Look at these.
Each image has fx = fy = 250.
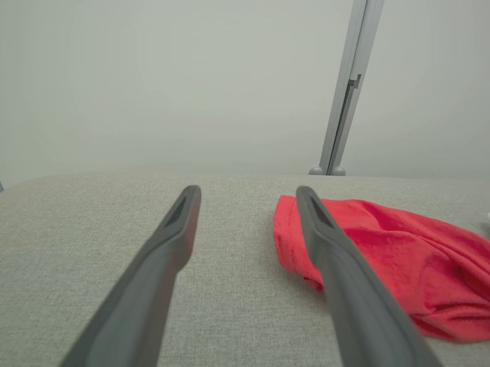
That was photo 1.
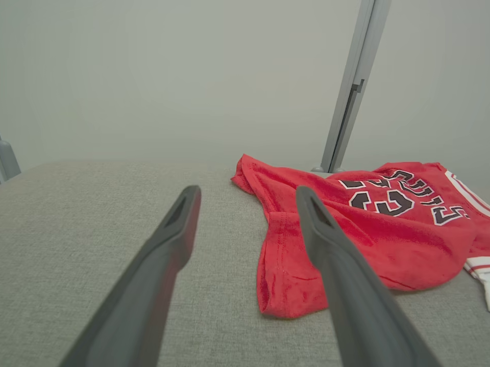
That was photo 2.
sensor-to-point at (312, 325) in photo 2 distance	202 mm
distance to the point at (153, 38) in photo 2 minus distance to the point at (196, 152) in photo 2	-153 mm
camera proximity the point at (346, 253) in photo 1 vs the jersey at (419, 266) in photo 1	the point at (346, 253) in photo 1
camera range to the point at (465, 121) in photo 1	657 mm
